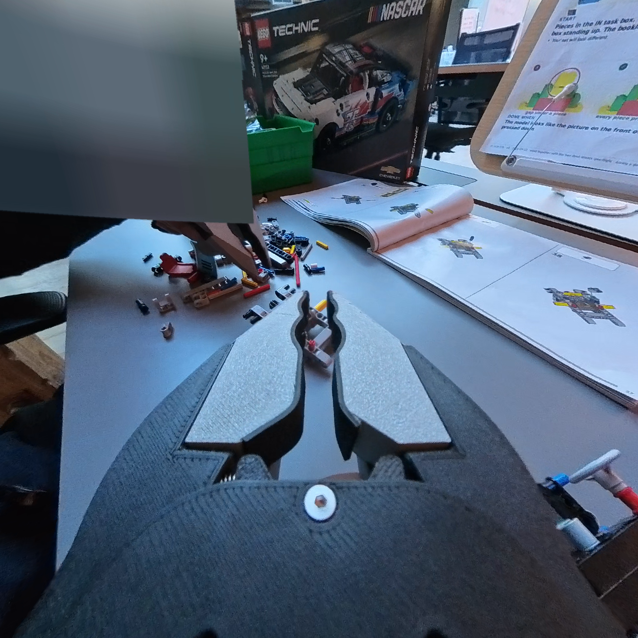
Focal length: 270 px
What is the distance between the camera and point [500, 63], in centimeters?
about 133.2 cm
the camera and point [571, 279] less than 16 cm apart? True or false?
false
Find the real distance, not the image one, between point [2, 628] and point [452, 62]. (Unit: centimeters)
about 328.7 cm
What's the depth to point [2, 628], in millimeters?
about 147 mm
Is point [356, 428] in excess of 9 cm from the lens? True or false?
false
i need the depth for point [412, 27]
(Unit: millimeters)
about 399 mm
